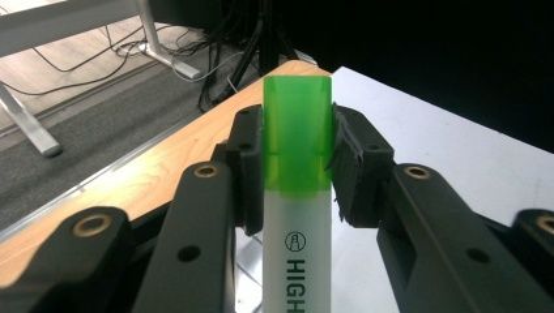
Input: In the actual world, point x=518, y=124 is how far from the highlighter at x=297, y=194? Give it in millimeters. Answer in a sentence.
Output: They're about 1125 mm apart.
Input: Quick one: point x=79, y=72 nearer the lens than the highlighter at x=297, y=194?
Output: nope
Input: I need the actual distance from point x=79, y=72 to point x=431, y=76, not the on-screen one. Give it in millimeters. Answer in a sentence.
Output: It's about 1702 mm.
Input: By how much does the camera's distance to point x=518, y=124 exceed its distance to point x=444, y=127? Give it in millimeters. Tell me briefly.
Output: About 511 mm further away.
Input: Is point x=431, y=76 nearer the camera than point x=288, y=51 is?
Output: yep
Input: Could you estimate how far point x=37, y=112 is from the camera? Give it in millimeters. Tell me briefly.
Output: Roughly 1273 mm.
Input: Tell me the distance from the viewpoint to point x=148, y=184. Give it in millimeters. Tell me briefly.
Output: Estimated at 322 mm.
